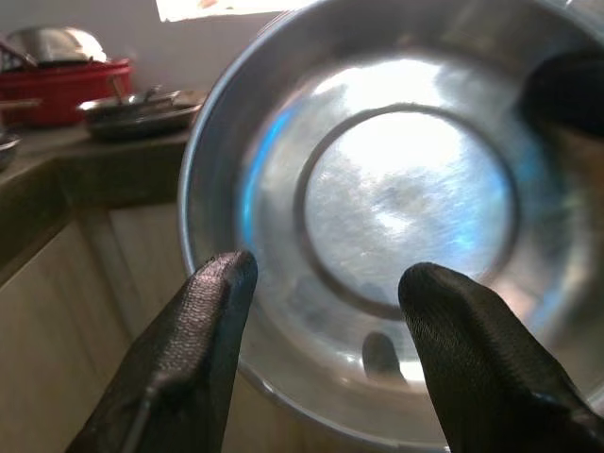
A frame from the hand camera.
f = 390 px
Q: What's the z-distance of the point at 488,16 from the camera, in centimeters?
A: 12.3 centimeters
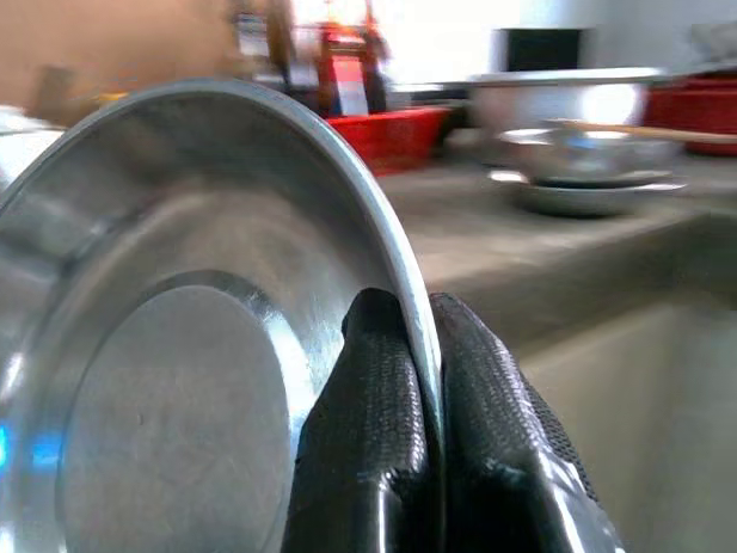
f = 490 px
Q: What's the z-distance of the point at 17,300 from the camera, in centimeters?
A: 15.8 centimeters
